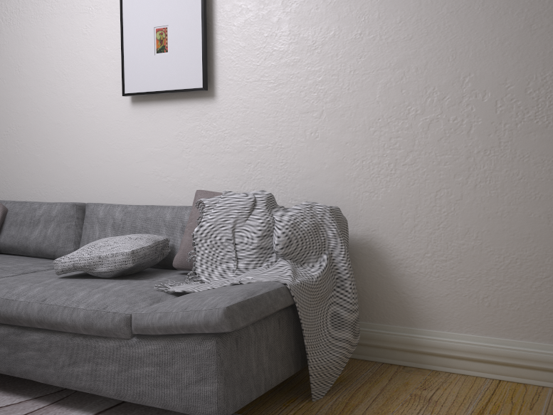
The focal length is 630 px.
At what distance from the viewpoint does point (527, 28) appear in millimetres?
2602

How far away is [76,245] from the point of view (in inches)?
137

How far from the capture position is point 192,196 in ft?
11.5

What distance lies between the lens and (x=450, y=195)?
2.81 m

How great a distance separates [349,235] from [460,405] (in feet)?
3.10

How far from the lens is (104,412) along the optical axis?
243 centimetres

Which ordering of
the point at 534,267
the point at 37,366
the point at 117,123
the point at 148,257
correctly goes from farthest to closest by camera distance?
the point at 117,123, the point at 148,257, the point at 534,267, the point at 37,366

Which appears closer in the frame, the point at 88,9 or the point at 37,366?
the point at 37,366

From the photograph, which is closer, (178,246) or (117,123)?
(178,246)

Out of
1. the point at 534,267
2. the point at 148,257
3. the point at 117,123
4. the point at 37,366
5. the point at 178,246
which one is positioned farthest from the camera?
the point at 117,123

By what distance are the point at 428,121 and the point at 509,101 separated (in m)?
0.36

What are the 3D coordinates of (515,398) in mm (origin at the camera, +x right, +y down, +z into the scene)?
(966, 770, 2533)

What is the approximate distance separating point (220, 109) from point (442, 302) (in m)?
1.51

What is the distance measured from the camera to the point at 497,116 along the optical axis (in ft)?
8.81

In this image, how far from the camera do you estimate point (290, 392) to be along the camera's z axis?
104 inches

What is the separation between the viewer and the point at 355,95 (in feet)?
9.83

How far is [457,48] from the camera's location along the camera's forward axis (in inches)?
108

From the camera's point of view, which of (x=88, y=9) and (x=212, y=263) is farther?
(x=88, y=9)

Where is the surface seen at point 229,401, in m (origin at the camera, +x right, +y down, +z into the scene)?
(-0.16, 0.65, 2.13)

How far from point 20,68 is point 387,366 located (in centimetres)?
296

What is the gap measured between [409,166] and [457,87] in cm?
41

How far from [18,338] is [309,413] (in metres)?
1.19

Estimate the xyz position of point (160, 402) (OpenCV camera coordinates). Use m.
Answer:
(-0.40, 0.68, 2.20)
